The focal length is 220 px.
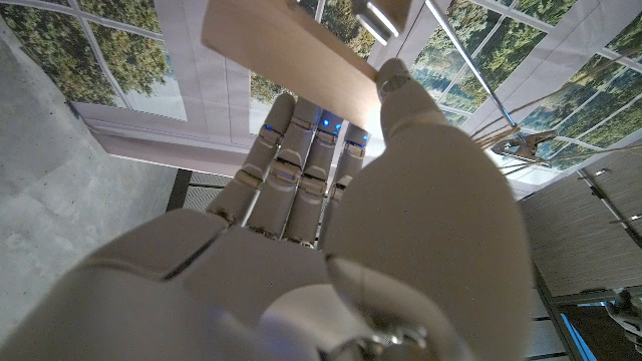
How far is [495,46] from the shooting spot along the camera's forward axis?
1.506 feet

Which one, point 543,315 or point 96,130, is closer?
point 96,130

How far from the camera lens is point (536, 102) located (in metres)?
0.570

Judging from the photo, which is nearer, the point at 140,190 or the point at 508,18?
the point at 508,18

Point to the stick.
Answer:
(292, 52)

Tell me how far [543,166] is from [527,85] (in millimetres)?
428

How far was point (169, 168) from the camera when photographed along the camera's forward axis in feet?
4.169

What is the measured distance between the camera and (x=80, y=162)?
0.664 meters

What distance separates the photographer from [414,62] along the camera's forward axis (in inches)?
18.71

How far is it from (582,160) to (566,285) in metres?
1.324

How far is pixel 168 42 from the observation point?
0.423 metres

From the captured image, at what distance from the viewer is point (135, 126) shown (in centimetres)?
58.3

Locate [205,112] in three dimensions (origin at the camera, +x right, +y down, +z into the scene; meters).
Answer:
(-0.298, -0.174, 0.556)

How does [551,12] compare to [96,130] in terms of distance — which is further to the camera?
[96,130]

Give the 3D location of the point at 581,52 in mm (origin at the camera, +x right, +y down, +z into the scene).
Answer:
(554, -271, 483)

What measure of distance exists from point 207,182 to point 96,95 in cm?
96.8

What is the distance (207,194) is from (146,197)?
13.88 inches

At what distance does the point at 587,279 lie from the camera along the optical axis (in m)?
1.479
